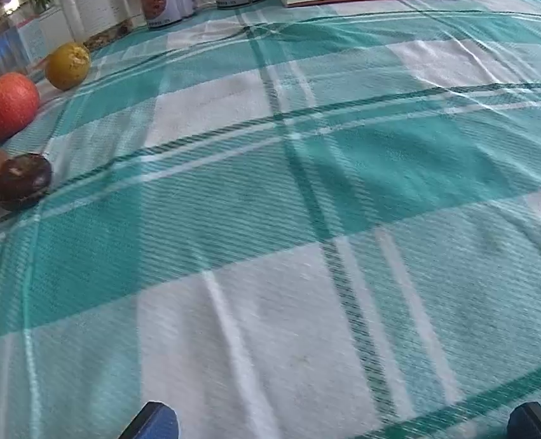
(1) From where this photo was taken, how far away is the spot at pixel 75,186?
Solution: 8.5 inches
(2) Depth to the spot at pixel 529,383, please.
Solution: 3.8 inches
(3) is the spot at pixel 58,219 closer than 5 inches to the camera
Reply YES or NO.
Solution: NO
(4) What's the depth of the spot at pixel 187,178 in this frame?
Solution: 7.7 inches
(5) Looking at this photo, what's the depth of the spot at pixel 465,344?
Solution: 4.3 inches
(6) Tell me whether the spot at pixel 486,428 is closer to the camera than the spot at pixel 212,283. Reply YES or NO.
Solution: YES
